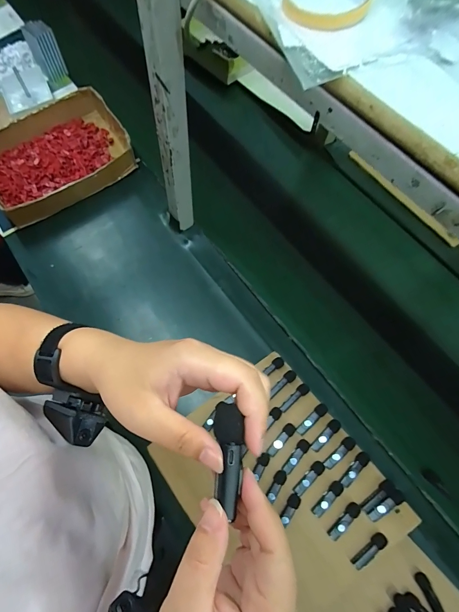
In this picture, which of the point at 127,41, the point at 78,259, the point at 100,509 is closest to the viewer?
the point at 100,509

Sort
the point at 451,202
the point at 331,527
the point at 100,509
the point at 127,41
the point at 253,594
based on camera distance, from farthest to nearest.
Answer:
the point at 127,41
the point at 331,527
the point at 451,202
the point at 100,509
the point at 253,594

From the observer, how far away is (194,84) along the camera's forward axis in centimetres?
100.4

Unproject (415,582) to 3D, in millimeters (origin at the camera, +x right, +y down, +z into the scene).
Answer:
(303, 458, 506)

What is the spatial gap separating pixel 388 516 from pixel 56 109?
116.3 centimetres

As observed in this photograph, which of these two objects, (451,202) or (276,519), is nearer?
(276,519)

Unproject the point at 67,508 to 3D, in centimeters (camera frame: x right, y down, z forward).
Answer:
(-13.1, 16.5, 22.6)

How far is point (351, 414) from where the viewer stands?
63.2cm

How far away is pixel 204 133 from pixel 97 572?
863 millimetres

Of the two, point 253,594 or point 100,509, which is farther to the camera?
point 100,509

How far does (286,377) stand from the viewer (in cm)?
57.2

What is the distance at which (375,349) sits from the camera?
75.4cm

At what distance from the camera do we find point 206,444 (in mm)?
173

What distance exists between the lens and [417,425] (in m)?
0.693

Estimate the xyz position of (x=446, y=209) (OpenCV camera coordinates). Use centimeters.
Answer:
(17.8, -7.6, 29.9)

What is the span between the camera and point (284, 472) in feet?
1.673

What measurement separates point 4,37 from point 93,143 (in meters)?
0.598

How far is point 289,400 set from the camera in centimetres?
55.7

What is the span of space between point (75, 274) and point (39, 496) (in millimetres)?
631

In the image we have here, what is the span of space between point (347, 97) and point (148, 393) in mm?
306

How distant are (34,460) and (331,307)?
0.676 m

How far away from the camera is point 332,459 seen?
1.696 feet
